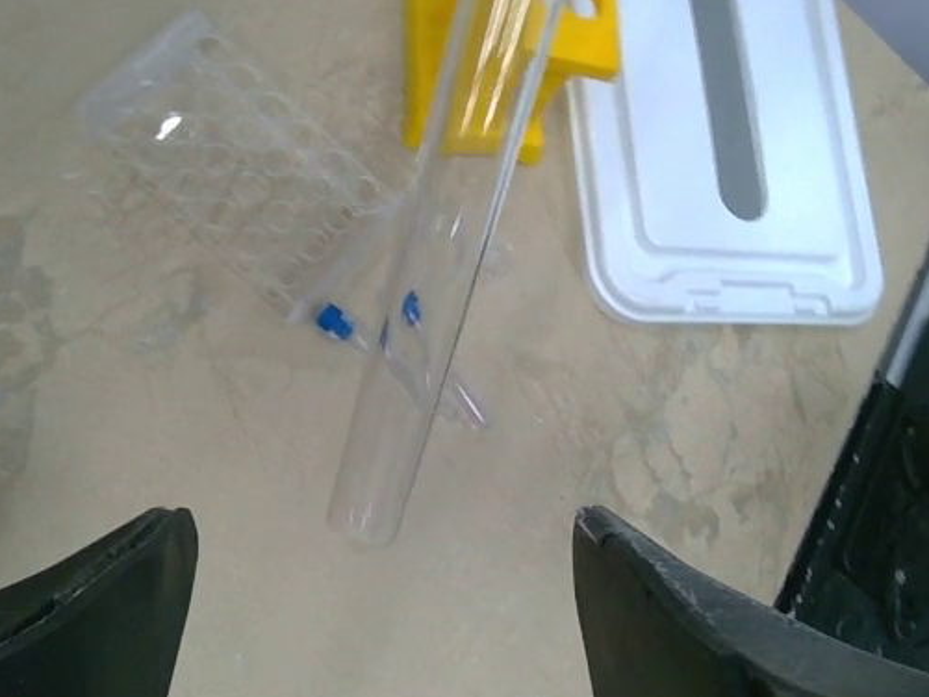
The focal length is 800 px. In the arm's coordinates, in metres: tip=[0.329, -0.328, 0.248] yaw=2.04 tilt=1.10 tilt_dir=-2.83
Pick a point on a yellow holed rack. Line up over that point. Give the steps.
Yellow holed rack: pixel (583, 58)
Going straight down, the gripper lands at: (244, 564)
Gap right in the image ≈ 0.126 m
Gap up in the image ≈ 0.224 m
Image right, in the arm's axes = (cos(yaw), sin(yaw)) = (cos(2.04), sin(2.04)) = (-0.452, 0.892)
Image up, in the arm's axes = (-sin(yaw), cos(yaw)) = (-0.892, -0.452)
Move = gap right × image right + gap up × image up = 0.126 × (-0.452, 0.892) + 0.224 × (-0.892, -0.452) = (-0.257, 0.011) m
New position = tip + move = (0.329, -0.328) + (-0.257, 0.011) = (0.072, -0.317) m
Length of the move = √((-0.257)² + 0.011²) = 0.257 m
Lined up before moving (within 0.02 m)? 0.257 ≥ 0.02, so no
